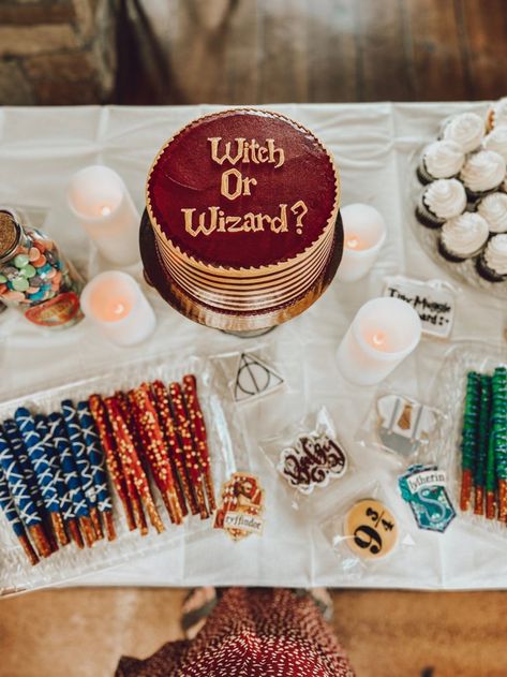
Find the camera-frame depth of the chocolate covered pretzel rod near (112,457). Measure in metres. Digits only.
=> 1.031
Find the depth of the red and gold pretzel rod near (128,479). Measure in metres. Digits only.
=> 1.021
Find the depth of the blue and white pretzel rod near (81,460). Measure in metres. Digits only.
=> 1.030
